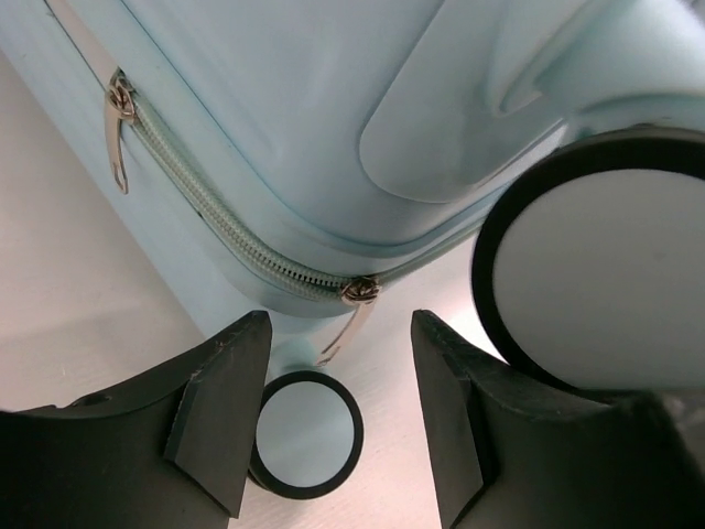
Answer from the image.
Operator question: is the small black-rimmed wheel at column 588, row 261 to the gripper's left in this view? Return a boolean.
false
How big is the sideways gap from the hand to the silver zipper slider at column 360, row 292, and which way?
right by 8 mm
